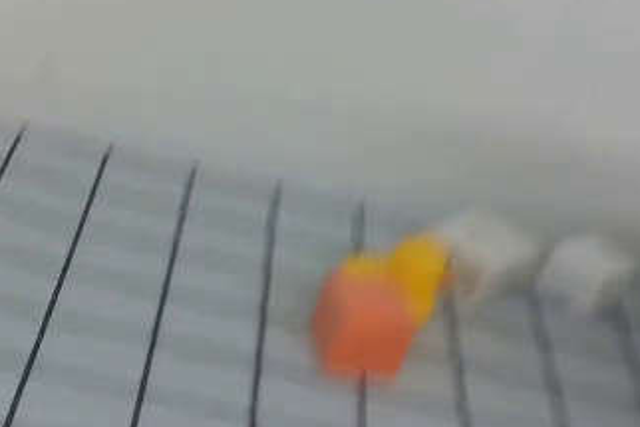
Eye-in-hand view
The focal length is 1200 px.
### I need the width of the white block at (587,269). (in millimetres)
43 mm wide.

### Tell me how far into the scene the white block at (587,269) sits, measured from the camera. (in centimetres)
64.3 cm or so.

